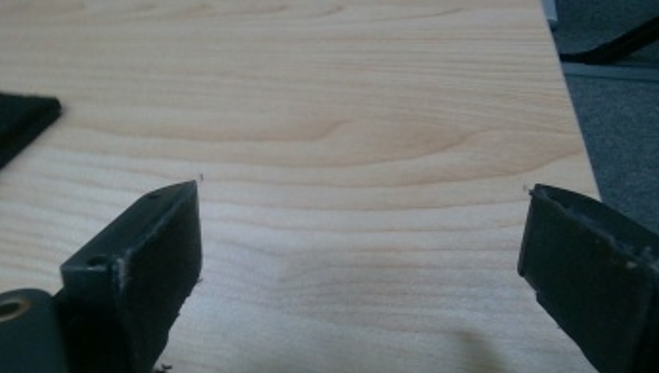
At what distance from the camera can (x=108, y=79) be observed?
0.208 metres

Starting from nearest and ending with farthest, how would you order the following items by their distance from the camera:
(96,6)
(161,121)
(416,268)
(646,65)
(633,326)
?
1. (633,326)
2. (416,268)
3. (161,121)
4. (96,6)
5. (646,65)

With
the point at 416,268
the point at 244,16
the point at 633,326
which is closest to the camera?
the point at 633,326

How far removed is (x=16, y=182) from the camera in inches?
6.49

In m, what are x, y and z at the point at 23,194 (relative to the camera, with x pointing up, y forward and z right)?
(-0.003, 0.161, -0.121)

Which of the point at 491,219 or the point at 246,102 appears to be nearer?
the point at 491,219

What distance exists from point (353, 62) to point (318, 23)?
0.140 feet

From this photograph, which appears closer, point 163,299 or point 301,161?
point 163,299

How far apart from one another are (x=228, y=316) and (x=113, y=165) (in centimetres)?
8.7

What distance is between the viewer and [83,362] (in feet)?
0.215

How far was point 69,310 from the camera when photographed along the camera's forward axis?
63mm

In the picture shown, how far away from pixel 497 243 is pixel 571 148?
0.056 meters

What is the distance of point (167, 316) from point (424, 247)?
0.274ft

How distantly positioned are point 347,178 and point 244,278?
52mm

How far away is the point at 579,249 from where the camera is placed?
0.251ft

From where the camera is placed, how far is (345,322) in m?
0.121

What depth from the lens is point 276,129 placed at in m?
0.176

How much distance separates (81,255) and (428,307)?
0.093 meters

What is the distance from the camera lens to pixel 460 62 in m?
0.198

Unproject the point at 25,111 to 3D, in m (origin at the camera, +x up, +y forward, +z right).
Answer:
(0.034, 0.183, -0.137)

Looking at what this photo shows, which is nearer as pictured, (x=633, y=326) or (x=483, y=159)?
(x=633, y=326)

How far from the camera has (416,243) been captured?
136 millimetres

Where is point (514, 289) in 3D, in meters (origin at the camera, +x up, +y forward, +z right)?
(-0.031, 0.124, 0.055)
